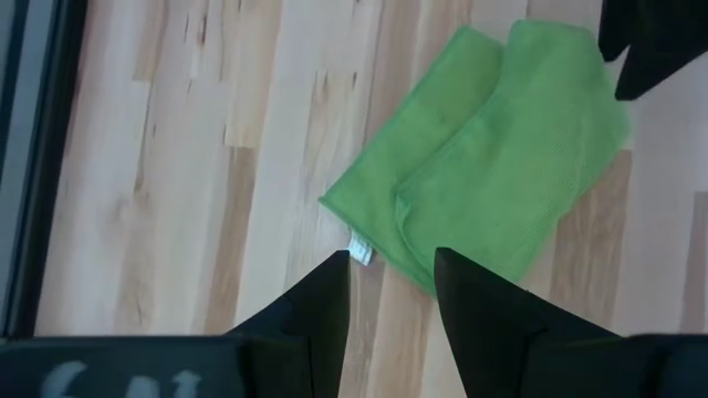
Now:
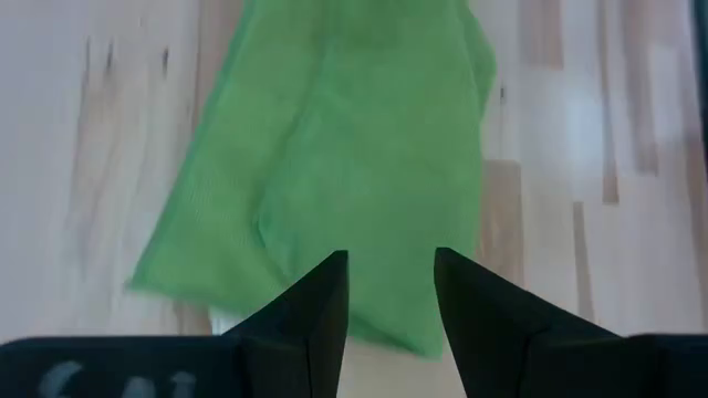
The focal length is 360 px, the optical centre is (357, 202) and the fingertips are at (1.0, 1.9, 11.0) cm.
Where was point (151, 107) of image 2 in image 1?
[344, 109]
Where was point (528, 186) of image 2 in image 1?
[638, 172]
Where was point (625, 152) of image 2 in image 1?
out of view
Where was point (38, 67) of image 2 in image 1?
[292, 88]
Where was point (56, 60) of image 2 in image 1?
[300, 83]
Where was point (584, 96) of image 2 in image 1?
out of view
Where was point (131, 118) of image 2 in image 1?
[333, 116]
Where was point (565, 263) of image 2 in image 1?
[677, 242]
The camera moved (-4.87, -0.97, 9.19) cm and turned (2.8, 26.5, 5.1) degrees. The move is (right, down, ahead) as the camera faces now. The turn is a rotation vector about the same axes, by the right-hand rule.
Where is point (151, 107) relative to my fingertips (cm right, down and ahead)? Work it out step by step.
Match in image 1: (344, 109)
Lens distortion: small
Corrected for the turn = (344, 109) rotated by (-2.8, -26.5, -5.1) degrees = (153, 126)
Disparity in y = 126 - 107 = 19 px
Pixels from centre = 126 - 202 = -76 px
Depth = (focal length × move down - pixels from centre × move ahead) / disparity = (360 × (-0.97) - (-76) × 9.19) / 19 = (-349.2 - (-698.44)) / 19 = 349.24 / 19 = 18.4 cm
Right of the camera ≈ -10.7 cm
Down from the camera ≈ -4.9 cm
Offset = (right, down, depth) - fingertips = (-10.7, -4.9, 18.4) - (1.0, 1.9, 11.0) = (-11.7, -6.8, 7.4) cm
Between the fingers? no
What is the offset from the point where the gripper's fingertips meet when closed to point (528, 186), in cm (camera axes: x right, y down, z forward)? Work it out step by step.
Match in image 1: (638, 172)
Lens distortion: small
Corrected for the turn = (638, 172) rotated by (-2.8, -26.5, -5.1) degrees = (428, 181)
Disparity in x = 428 - 528 = -100 px
Pixels from centre = 428 - 357 = 71 px
Depth = (focal length × move right - pixels from centre × move ahead) / disparity = (360 × (-4.87) - 71 × 9.19) / (-100) = (-1753.2 - 652.49) / (-100) = -2405.69 / (-100) = 24.1 cm
Right of the camera = (x - centre x) × depth / focal length = (528 - 357) × 24.1 / 360 = 11.4 cm
Down from the camera = (y - centre y) × depth / focal length = (186 - 202) × 24.1 / 360 = -1.1 cm
Offset = (right, down, depth) - fingertips = (11.4, -1.1, 24.1) - (1.0, 1.9, 11.0) = (10.4, -3.0, 13.1) cm
Between the fingers? no
